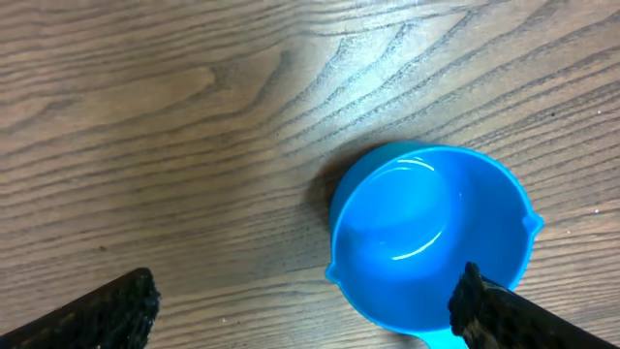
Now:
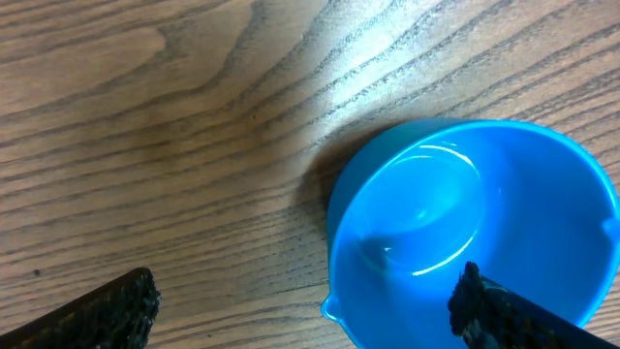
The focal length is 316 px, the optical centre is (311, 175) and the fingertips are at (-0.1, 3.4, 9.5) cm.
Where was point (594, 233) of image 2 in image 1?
[517, 226]
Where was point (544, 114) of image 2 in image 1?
[496, 140]
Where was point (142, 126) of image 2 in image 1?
[193, 138]
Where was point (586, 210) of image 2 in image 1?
[512, 211]
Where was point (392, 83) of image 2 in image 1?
[382, 113]
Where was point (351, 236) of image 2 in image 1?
[347, 228]
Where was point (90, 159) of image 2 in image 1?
[152, 162]
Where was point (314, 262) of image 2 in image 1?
[318, 248]
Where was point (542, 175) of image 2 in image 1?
[487, 186]
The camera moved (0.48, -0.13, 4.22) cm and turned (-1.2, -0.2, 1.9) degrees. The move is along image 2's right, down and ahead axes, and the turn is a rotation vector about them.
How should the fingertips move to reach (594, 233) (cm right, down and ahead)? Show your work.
Match in image 1: (517, 226)
Lens distortion: small
Corrected for the turn = (517, 226) rotated by (1.2, 0.2, -1.9) degrees = (519, 212)
Disparity in x = 519 - 594 = -75 px
Pixels from centre = 519 - 311 = 208 px
Depth = (focal length · move right - pixels from centre · move ahead) / disparity = (316 · 0.48 - 208 · 4.22) / (-75) = (151.68 - 877.76) / (-75) = -726.08 / (-75) = 9.7 cm
Right of the camera = (x - centre x) · depth / focal length = (594 - 311) · 9.7 / 316 = 8.7 cm
Down from the camera = (y - centre y) · depth / focal length = (233 - 175) · 9.7 / 316 = 1.8 cm
From the fingertips = (right, down, depth) - fingertips = (8.7, 1.8, 9.7) - (-0.1, 3.4, 9.5) = (8.8, -1.6, 0.2) cm
Between the fingers? no
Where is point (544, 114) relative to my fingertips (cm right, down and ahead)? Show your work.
Match in image 1: (496, 140)
Lens distortion: small
Corrected for the turn = (496, 140) rotated by (1.2, 0.2, -1.9) degrees = (497, 127)
Disparity in x = 497 - 544 = -47 px
Pixels from centre = 497 - 311 = 186 px
Depth = (focal length · move right - pixels from centre · move ahead) / disparity = (316 · 0.48 - 186 · 4.22) / (-47) = (151.68 - 784.92) / (-47) = -633.24 / (-47) = 13.5 cm
Right of the camera = (x - centre x) · depth / focal length = (544 - 311) · 13.5 / 316 = 10.0 cm
Down from the camera = (y - centre y) · depth / focal length = (114 - 175) · 13.5 / 316 = -2.6 cm
From the fingertips = (right, down, depth) - fingertips = (10.0, -2.6, 13.5) - (-0.1, 3.4, 9.5) = (10.1, -6.0, 4.0) cm
Between the fingers? no
